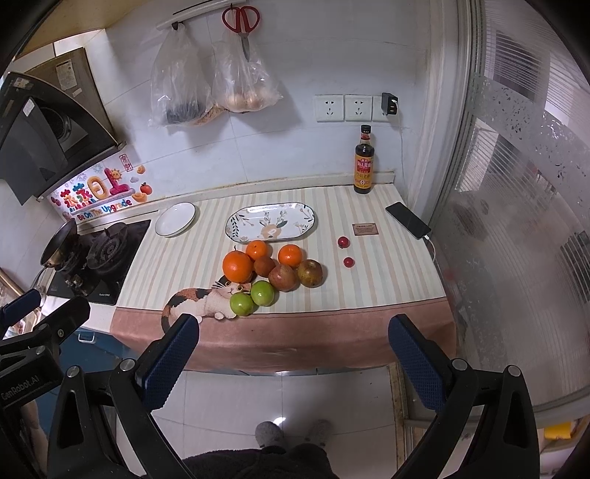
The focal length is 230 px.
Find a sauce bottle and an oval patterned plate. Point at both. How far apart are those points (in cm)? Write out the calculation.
Sauce bottle: at (364, 161), depth ~ 66.6 cm
Oval patterned plate: at (271, 221), depth ~ 71.7 cm
Offset across the image ~ 35.2 cm
Depth offset = 71.7 - 66.6 = 5.1 cm
Total distance = sqrt(offset across the image**2 + depth offset**2) = sqrt(35.2**2 + 5.1**2) = 35.6 cm
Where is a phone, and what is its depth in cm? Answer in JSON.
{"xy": [408, 220], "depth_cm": 65.7}
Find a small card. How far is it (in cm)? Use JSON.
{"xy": [365, 228], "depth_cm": 66.5}
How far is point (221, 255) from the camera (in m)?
0.660
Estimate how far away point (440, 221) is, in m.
0.661
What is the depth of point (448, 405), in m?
0.048
